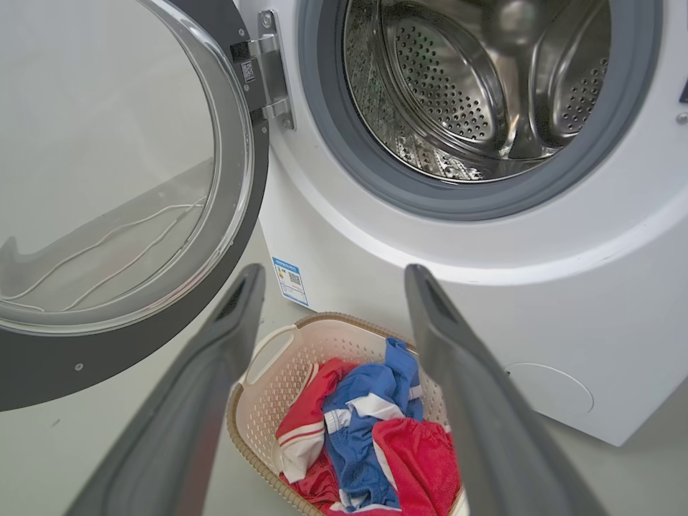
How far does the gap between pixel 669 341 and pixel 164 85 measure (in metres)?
0.590

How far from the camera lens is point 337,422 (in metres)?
0.493

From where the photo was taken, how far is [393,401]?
470 mm

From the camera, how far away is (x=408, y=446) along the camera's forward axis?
43.3 centimetres

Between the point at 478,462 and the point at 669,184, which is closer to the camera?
the point at 478,462

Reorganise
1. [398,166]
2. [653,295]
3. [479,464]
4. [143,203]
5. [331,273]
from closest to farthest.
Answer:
[479,464]
[653,295]
[143,203]
[398,166]
[331,273]

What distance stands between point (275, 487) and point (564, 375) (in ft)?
1.251

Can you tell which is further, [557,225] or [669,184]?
[557,225]

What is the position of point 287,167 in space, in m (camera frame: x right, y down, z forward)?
(-0.085, -0.137, 0.525)

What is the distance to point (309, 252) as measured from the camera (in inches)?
23.98

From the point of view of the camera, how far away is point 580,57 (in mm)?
576

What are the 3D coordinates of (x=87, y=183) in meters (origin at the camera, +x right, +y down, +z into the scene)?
(-0.268, -0.078, 0.351)

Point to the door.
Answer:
(50, 373)

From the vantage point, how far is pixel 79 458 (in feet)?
1.855

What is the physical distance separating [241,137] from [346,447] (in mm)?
425

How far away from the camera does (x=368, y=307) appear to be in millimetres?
613

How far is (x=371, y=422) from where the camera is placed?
18.09 inches

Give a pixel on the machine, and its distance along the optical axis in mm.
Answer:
[588,271], 365 mm

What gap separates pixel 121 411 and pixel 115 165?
49.1cm
